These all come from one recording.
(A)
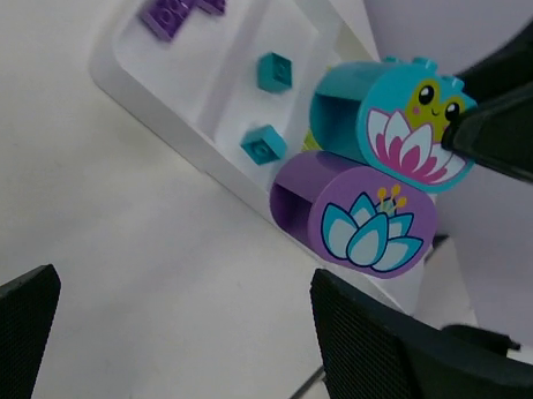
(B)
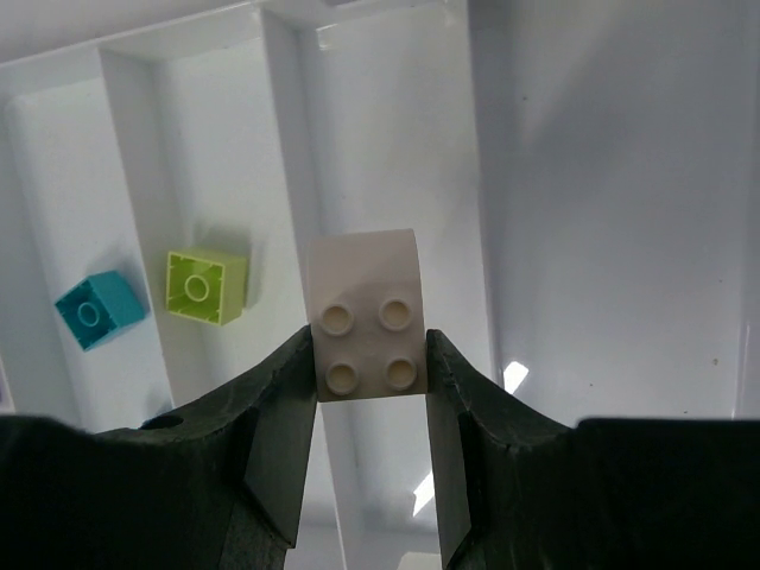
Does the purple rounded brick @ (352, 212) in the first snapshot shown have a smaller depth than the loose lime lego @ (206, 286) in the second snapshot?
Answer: yes
